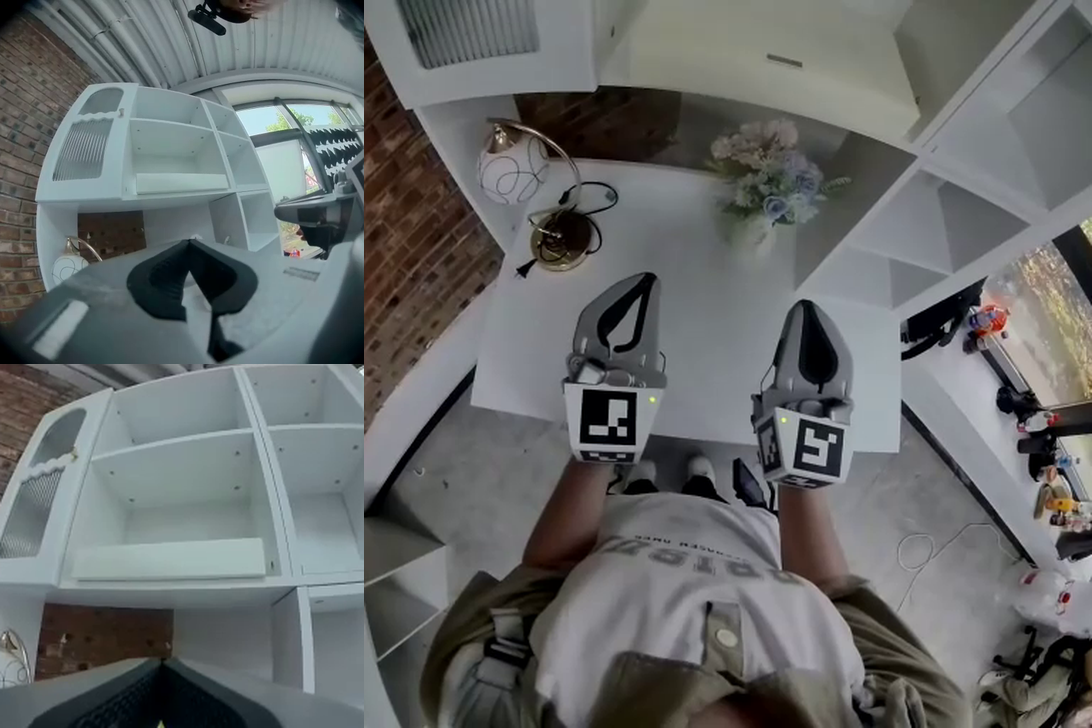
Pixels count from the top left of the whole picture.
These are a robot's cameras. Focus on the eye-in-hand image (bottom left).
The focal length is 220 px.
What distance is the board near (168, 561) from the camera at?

Roughly 337 mm from the viewpoint.

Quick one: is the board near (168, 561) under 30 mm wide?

no

